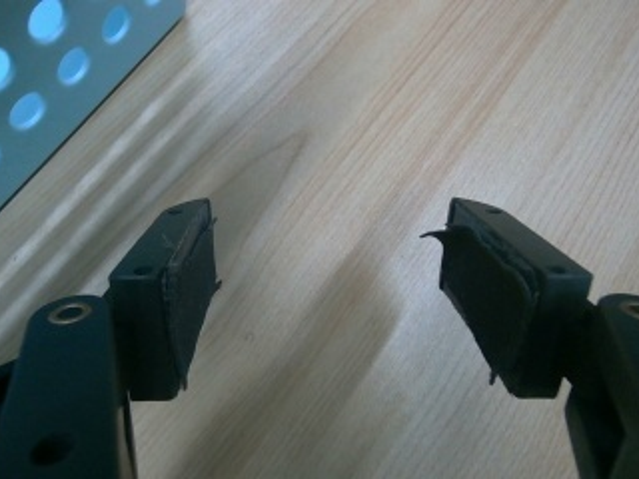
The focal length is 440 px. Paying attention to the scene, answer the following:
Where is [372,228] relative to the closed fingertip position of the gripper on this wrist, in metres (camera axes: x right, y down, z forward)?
(0.015, 0.001, 0.020)

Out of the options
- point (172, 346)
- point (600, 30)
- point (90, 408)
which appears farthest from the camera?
point (600, 30)

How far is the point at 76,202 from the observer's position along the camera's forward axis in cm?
11.4

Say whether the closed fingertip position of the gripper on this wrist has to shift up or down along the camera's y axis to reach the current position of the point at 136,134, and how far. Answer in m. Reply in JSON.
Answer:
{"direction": "up", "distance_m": 0.025}

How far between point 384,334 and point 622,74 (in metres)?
0.129

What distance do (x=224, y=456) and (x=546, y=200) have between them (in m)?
0.121

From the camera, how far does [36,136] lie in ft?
0.341

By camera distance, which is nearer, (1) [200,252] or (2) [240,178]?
(1) [200,252]

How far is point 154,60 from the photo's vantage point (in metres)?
0.128

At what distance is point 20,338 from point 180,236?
5.8 cm

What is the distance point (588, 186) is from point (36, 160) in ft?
0.541

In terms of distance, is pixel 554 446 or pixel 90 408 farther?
pixel 554 446

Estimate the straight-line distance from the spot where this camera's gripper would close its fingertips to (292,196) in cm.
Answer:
2.1

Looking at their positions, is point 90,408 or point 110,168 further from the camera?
point 110,168

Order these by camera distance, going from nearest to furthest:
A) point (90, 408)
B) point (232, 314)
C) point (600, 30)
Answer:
point (90, 408), point (232, 314), point (600, 30)

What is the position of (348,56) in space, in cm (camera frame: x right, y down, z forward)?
(0.9, -5.9, 14.0)

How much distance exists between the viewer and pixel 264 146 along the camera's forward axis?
128 mm

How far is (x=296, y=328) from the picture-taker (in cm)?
11.7

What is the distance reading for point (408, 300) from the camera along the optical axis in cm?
12.5

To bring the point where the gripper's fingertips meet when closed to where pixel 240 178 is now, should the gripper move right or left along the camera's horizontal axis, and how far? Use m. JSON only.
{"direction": "left", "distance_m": 0.023}

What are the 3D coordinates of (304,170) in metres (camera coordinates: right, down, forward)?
(-0.005, -0.020, 0.128)

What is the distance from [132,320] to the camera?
71 mm

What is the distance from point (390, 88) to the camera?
140 mm

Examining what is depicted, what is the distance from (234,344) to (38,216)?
0.062 meters

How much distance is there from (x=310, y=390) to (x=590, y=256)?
96 millimetres

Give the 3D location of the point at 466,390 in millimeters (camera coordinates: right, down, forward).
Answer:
(41, 42, 122)

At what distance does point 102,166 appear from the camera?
0.118 m
